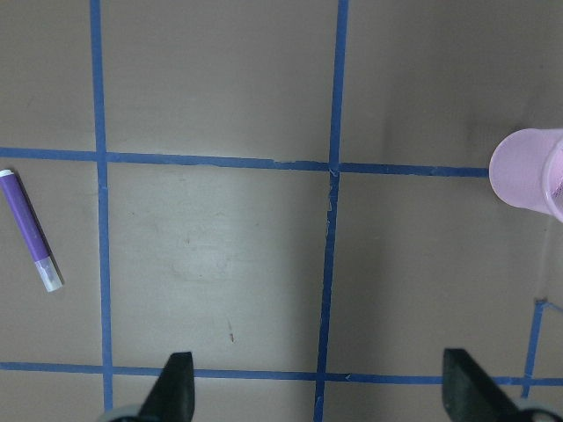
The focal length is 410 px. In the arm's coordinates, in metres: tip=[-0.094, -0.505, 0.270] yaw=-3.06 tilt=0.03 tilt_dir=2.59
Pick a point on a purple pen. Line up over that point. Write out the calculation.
Purple pen: pixel (10, 186)
Where the gripper would land: (290, 231)
Error right in the image ≈ -0.283 m
Error up in the image ≈ 0.056 m
Image right, in the arm's axes = (cos(yaw), sin(yaw)) = (cos(-3.06), sin(-3.06)) = (-0.997, -0.082)
Image up, in the arm's axes = (-sin(yaw), cos(yaw)) = (0.082, -0.997)
Move = error right · image right + error up · image up = -0.283 · (-0.997, -0.082) + 0.056 · (0.082, -0.997) = (0.287, -0.033) m
Goal = tip + move = (-0.094, -0.505) + (0.287, -0.033) = (0.193, -0.538) m
Length of the move = √(0.287² + (-0.033)²) = 0.289 m
Lined up to begin with (within 0.02 m)? 0.289 ≥ 0.02, so no
